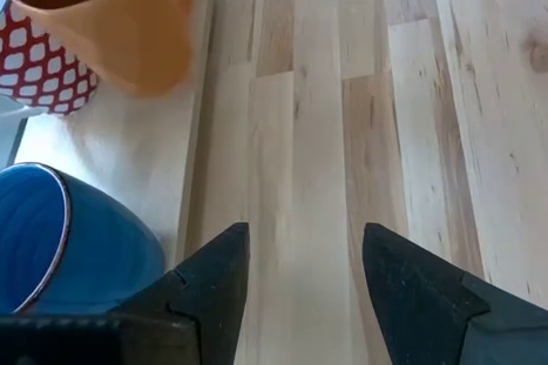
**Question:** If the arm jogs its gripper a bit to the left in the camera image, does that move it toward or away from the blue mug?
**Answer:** toward

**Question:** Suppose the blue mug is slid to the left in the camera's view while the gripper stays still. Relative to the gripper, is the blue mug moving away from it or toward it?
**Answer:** away from it

